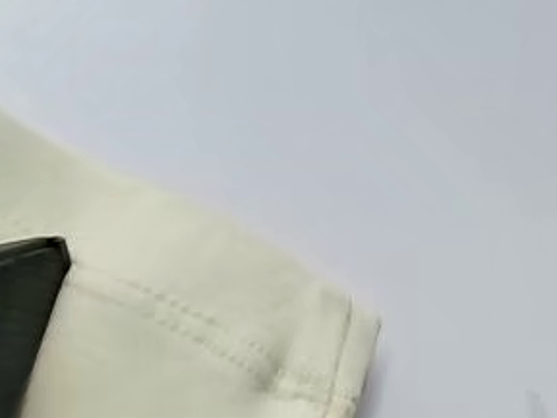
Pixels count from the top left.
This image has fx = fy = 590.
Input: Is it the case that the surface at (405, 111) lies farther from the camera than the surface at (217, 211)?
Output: Yes
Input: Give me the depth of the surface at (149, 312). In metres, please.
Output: About 0.100 m
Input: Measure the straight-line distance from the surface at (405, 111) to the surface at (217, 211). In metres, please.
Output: About 0.058 m
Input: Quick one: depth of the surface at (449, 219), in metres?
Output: About 0.135 m
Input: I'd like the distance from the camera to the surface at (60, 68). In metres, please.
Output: About 0.114 m
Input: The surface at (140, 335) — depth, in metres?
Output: About 0.097 m
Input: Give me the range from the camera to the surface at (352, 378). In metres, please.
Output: About 0.102 m
